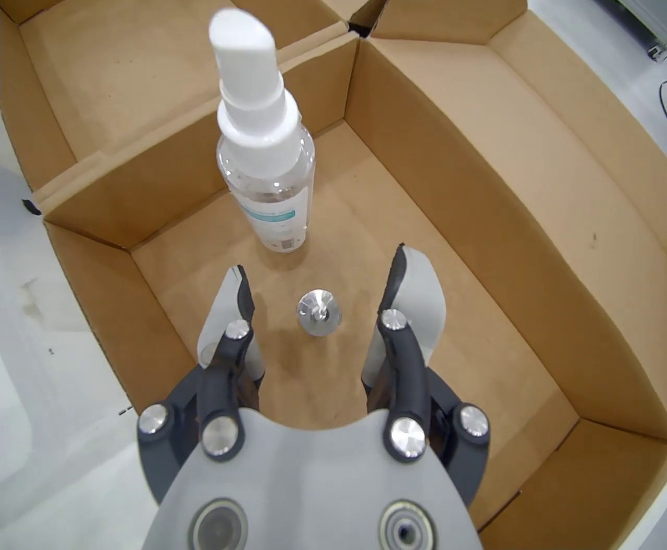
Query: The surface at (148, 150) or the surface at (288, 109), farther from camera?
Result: The surface at (148, 150)
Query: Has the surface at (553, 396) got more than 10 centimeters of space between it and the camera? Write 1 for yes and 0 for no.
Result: 1
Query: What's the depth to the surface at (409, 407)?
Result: 6.3 centimeters
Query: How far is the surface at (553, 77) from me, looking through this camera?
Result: 22.9 centimeters
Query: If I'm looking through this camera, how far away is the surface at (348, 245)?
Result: 18.9 centimeters
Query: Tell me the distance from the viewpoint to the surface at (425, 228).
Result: 19.5 centimeters
